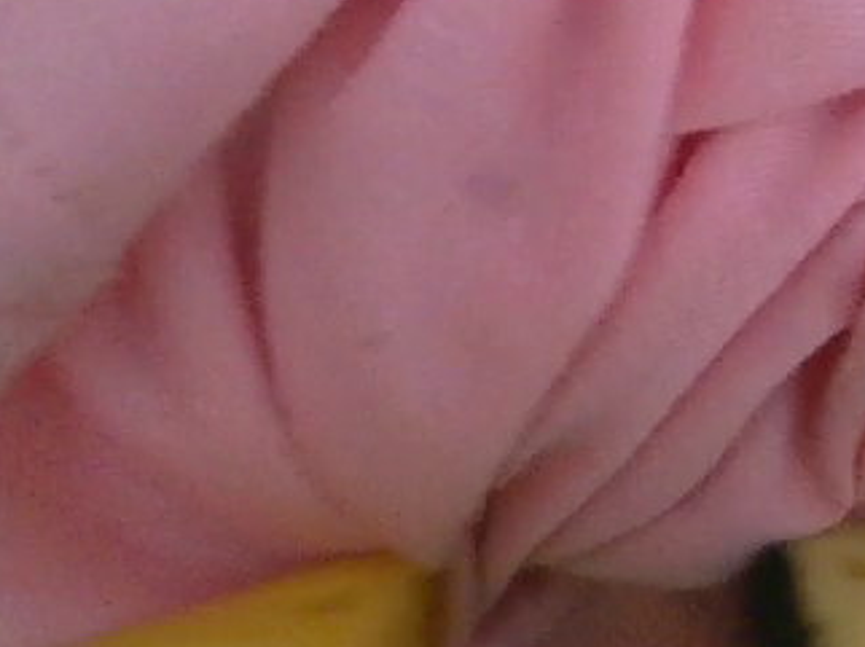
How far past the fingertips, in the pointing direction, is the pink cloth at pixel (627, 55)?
About 6 mm along the axis.
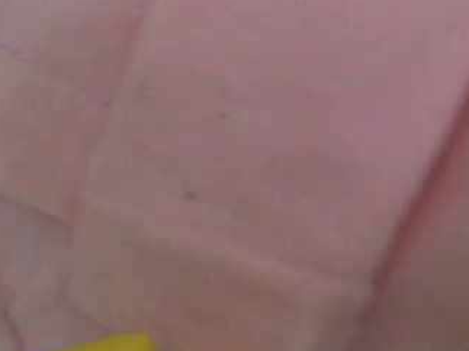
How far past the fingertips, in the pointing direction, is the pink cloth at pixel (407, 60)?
About 37 mm along the axis.
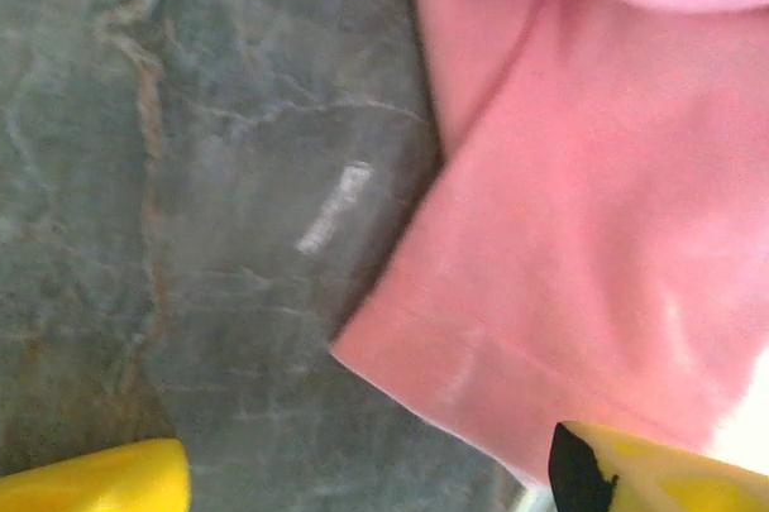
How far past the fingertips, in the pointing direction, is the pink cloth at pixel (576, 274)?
About 43 mm along the axis.
